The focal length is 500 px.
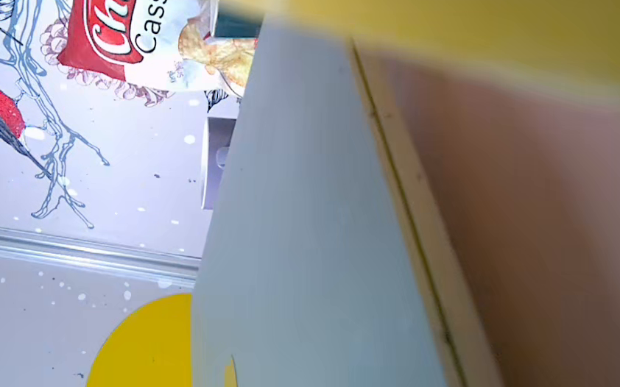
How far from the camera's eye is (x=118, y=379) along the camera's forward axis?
458mm

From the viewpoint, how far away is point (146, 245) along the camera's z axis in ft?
2.862

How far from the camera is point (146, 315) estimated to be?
0.495m

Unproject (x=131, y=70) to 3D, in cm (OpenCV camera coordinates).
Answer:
(-15.3, -9.8, 39.8)

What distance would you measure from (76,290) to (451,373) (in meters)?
0.891

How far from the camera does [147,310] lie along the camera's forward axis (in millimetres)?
498

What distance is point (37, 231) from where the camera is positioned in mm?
826

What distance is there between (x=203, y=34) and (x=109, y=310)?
634 millimetres

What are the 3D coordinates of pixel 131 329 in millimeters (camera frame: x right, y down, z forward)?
(-178, 126, 484)

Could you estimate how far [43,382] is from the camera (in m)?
0.768

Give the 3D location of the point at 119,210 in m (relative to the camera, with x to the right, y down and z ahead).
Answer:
(-0.315, 0.029, 0.786)

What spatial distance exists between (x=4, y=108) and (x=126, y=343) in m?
0.350

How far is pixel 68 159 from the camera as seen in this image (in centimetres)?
67.7

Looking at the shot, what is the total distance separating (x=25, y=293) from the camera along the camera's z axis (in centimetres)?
81.1

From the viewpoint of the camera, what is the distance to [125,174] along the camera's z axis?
2.341 ft

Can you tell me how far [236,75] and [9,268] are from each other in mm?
682
